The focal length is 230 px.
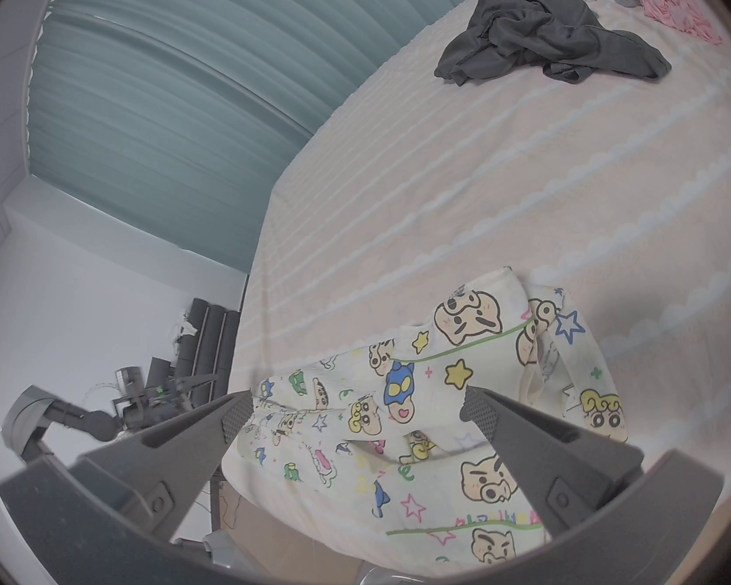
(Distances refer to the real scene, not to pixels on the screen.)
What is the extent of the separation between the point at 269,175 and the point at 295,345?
154.7 cm

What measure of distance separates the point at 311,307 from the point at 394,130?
1.412 feet

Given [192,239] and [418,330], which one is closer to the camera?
[418,330]

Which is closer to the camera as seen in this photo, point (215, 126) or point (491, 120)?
point (491, 120)

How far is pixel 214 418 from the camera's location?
0.197ft

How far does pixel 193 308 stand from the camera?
1.786 m

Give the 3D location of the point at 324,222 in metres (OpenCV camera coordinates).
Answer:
(-0.096, -0.167, 0.515)

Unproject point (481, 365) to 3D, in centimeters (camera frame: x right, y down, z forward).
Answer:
(8.5, 5.3, 15.2)

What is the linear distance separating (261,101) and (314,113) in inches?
13.24

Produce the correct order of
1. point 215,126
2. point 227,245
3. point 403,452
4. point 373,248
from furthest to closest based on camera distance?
point 227,245 → point 215,126 → point 373,248 → point 403,452

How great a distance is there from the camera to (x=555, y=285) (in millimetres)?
160

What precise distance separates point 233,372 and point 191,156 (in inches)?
62.02

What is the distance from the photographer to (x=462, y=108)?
303 millimetres

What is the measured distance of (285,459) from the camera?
0.292 metres

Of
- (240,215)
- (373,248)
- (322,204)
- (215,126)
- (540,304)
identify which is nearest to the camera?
(540,304)

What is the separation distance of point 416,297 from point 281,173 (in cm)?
164.4

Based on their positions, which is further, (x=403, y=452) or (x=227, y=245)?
(x=227, y=245)

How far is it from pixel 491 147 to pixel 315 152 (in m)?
0.816

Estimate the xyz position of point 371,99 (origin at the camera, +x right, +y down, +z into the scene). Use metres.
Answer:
(0.028, -0.672, 0.635)

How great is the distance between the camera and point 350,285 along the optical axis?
36.2 centimetres

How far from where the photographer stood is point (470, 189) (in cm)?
25.3

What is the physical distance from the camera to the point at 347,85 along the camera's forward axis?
1.013m

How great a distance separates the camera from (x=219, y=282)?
6.787 ft
